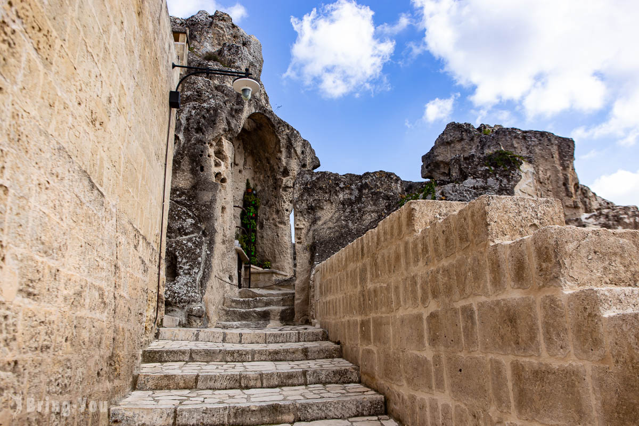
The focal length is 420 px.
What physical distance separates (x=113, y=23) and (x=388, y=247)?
2.64m

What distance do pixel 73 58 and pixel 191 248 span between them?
5614mm

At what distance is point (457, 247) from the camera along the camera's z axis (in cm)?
232

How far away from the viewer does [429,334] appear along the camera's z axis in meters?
2.64

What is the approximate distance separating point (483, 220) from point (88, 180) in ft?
7.26

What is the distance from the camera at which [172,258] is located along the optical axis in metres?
7.47

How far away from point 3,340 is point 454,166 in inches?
291

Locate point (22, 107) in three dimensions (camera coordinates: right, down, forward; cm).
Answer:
(-123, -44, 172)

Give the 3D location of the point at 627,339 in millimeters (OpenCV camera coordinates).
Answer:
(971, 399, 1311)

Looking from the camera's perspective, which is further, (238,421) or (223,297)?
(223,297)

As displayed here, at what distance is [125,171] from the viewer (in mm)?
3359

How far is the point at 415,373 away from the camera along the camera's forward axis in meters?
2.81

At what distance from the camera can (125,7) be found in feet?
10.6

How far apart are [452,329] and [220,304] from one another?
662cm

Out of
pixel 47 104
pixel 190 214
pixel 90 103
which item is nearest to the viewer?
pixel 47 104

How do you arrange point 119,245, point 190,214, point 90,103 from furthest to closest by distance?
point 190,214 → point 119,245 → point 90,103

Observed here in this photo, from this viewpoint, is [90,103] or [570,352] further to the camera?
[90,103]

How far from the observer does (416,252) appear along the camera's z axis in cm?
289

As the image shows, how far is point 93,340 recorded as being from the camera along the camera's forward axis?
8.45ft

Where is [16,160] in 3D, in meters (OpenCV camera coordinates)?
(-1.21, -0.21, 1.66)

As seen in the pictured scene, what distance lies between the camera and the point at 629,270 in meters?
1.60

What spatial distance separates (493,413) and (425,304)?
2.85ft

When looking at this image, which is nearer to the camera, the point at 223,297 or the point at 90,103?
the point at 90,103
